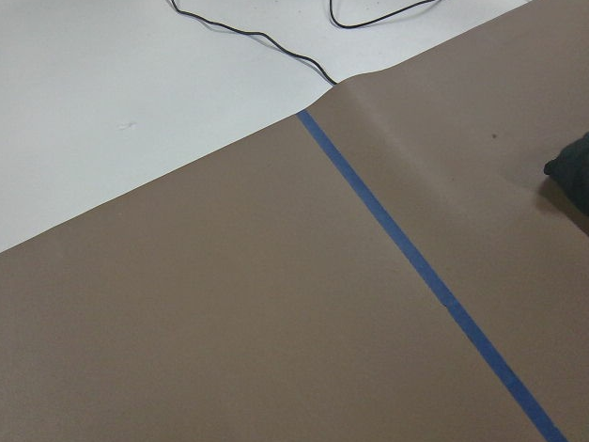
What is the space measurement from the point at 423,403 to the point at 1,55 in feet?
2.471

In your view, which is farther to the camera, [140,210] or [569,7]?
[569,7]

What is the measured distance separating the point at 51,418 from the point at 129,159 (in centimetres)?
32.1

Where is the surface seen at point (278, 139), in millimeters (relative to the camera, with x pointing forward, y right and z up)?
(387, -14, 72)

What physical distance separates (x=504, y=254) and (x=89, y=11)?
2.359ft

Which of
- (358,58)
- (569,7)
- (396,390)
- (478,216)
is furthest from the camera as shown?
(358,58)

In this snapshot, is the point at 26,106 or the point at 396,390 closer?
the point at 396,390

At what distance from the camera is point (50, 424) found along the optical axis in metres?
0.287

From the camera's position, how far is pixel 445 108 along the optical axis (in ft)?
1.261

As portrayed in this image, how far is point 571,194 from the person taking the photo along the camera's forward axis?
1.069ft

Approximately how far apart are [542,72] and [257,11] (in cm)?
42.7

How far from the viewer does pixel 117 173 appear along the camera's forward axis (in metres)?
0.523

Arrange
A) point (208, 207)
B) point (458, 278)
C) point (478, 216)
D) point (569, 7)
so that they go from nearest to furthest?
point (458, 278) < point (478, 216) < point (208, 207) < point (569, 7)

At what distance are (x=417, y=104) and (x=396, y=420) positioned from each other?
262mm

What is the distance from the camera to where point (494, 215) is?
1.072 feet

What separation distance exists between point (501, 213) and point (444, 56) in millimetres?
176

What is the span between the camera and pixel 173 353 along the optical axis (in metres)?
0.302

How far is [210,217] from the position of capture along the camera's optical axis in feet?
1.162

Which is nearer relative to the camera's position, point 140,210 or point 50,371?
point 50,371

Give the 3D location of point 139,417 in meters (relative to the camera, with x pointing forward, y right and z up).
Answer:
(0.283, -0.101, -0.127)

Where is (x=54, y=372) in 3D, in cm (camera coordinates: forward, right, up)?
(30.5, -16.8, -10.6)

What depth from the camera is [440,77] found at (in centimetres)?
40.4

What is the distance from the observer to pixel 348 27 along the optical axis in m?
0.619
